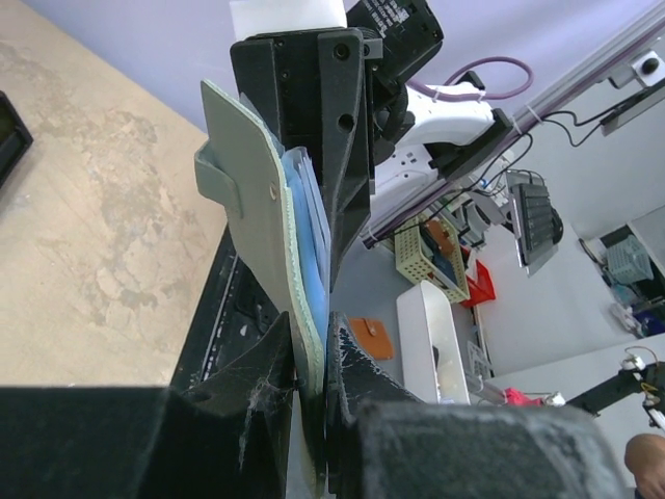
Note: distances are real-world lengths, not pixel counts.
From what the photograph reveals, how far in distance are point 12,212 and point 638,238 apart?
3.34 metres

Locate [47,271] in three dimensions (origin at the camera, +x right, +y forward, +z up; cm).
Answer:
(-33.0, 45.4, -2.1)

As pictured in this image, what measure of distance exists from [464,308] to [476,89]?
2958mm

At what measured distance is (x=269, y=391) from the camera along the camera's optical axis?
77mm

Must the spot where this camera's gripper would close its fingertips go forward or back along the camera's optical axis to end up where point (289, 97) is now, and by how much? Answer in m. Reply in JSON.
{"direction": "forward", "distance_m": 0.054}

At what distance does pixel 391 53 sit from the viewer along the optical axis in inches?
10.77

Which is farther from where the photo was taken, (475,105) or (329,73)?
(475,105)

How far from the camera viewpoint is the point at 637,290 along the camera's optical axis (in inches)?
102.23

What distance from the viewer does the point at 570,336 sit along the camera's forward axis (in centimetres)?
259.9

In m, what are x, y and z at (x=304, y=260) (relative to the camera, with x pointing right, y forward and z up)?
(-0.009, 0.109, -0.002)

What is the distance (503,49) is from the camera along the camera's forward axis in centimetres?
70.3

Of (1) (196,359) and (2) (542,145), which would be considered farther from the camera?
(2) (542,145)

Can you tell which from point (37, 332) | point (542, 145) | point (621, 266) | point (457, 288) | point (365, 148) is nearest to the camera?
point (365, 148)

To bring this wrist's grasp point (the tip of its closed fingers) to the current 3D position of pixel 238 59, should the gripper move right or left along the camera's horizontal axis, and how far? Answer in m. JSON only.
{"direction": "left", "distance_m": 0.039}

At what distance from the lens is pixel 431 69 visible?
28.80 inches

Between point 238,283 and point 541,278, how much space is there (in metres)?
2.89

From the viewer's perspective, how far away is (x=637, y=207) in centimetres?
277.2

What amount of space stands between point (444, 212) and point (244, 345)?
1092 millimetres

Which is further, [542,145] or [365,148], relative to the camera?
[542,145]

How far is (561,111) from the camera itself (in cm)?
74.3

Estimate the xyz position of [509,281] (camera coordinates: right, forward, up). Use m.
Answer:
(1.374, 3.218, -0.225)

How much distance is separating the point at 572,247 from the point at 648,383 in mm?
2301

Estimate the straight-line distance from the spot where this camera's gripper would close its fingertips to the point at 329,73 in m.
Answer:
0.12

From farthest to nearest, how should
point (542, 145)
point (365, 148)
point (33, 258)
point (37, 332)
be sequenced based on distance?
point (542, 145) → point (33, 258) → point (37, 332) → point (365, 148)

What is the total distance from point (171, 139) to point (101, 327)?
381 mm

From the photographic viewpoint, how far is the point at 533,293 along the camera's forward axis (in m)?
2.98

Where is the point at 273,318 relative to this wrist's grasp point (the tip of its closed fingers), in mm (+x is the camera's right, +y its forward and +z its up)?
(-94, 500, -80)
